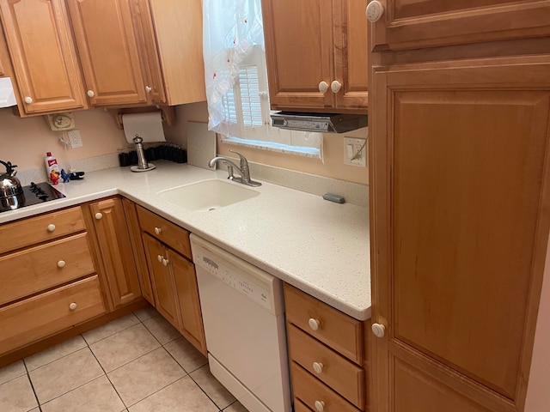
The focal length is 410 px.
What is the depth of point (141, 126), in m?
2.852
